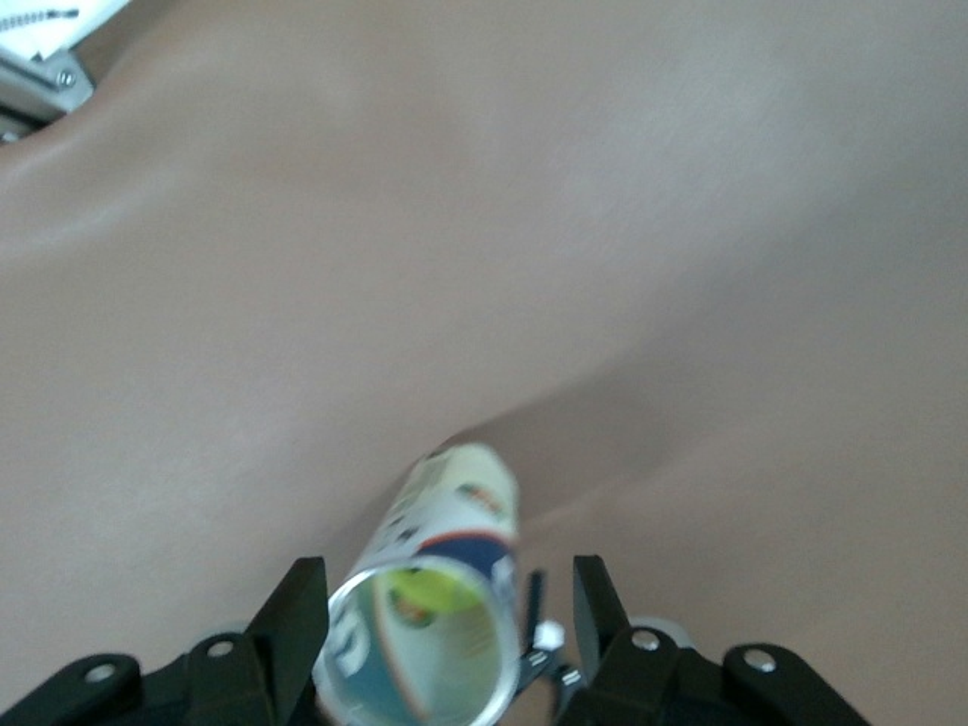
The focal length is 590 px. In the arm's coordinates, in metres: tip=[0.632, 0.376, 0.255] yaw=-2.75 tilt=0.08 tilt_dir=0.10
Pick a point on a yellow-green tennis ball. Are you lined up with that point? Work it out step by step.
Yellow-green tennis ball: at (431, 590)
Going straight down, the gripper lands at: (496, 417)
Error right in the picture ≈ -0.022 m
Error up in the picture ≈ -0.050 m
Picture right, in the arm's axes = (cos(yaw), sin(yaw)) = (cos(-2.75), sin(-2.75)) = (-0.924, -0.382)
Picture up, in the arm's axes = (-sin(yaw), cos(yaw)) = (0.382, -0.924)
Move = error right × picture right + error up × picture up = -0.022 × (-0.924, -0.382) + (-0.050) × (0.382, -0.924) = (0.001, 0.055) m
Target = tip + move = (0.632, 0.376) + (0.001, 0.055) = (0.633, 0.431) m
Length of the move = √(0.001² + 0.055²) = 0.055 m
Lined up (within 0.02 m)? 0.055 ≥ 0.02, so no
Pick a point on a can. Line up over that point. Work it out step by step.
Can: at (421, 651)
Going straight down, the gripper lands at: (496, 417)
Error right in the picture ≈ -0.024 m
Error up in the picture ≈ -0.069 m
Picture right, in the arm's axes = (cos(yaw), sin(yaw)) = (cos(-2.75), sin(-2.75)) = (-0.924, -0.382)
Picture up, in the arm's axes = (-sin(yaw), cos(yaw)) = (0.382, -0.924)
Move = error right × picture right + error up × picture up = -0.024 × (-0.924, -0.382) + (-0.069) × (0.382, -0.924) = (-0.004, 0.073) m
Target = tip + move = (0.632, 0.376) + (-0.004, 0.073) = (0.628, 0.449) m
Length of the move = √((-0.004)² + 0.073²) = 0.073 m
Lined up before the move (within 0.02 m)? 0.073 ≥ 0.02, so no
